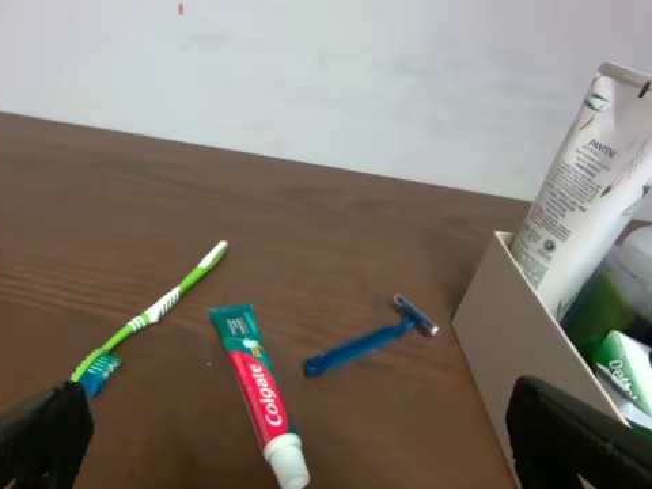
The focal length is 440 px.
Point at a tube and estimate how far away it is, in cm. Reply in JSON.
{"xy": [232, 318], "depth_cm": 32.4}
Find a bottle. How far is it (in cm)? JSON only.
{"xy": [640, 299], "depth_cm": 25.6}
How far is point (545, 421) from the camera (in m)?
0.081
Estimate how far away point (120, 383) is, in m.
0.278
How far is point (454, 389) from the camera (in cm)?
31.2
